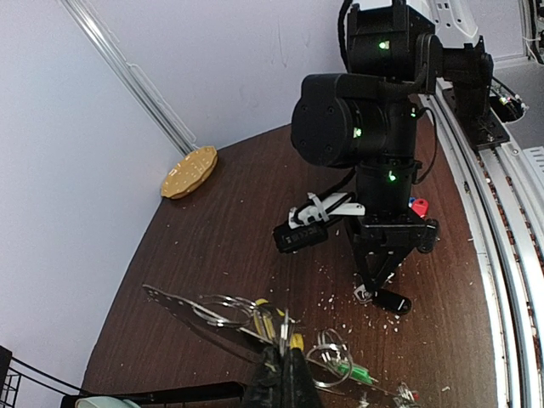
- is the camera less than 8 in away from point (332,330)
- no
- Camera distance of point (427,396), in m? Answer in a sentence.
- From the viewpoint of this photo, point (427,396) is 0.211 m away.
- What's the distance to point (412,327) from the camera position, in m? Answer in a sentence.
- Measured from the camera, point (412,327) is 0.266 m away.
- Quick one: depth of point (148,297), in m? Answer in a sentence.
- Point (148,297) is at a depth of 0.511 m.
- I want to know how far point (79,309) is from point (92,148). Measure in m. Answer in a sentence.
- The segment joining point (79,309) and point (92,148) has a length of 0.384 m.
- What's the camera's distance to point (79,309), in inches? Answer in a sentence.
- Measured from the camera, point (79,309) is 19.3 in away.
